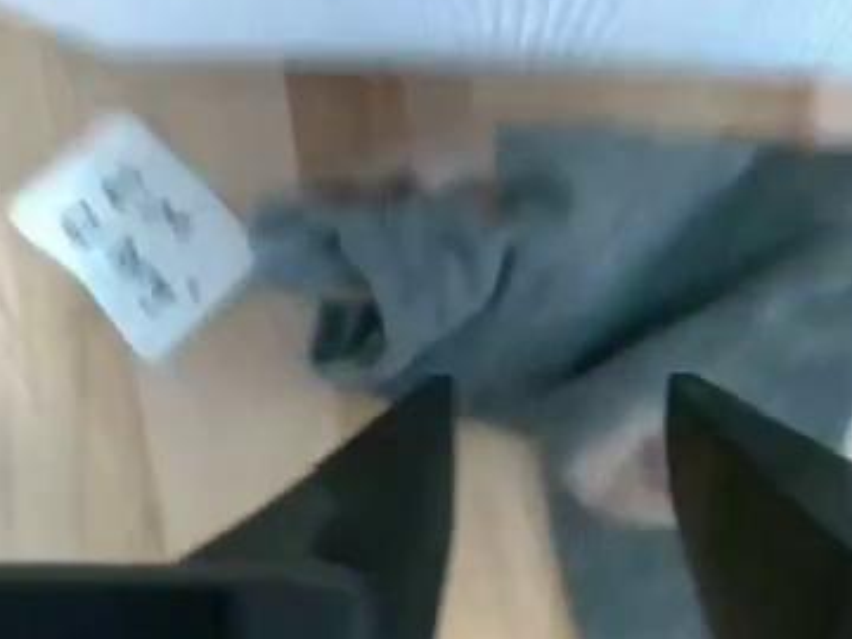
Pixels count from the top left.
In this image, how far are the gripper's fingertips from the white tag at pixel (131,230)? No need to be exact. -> about 11 cm
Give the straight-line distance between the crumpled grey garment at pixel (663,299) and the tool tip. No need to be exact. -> about 7 cm
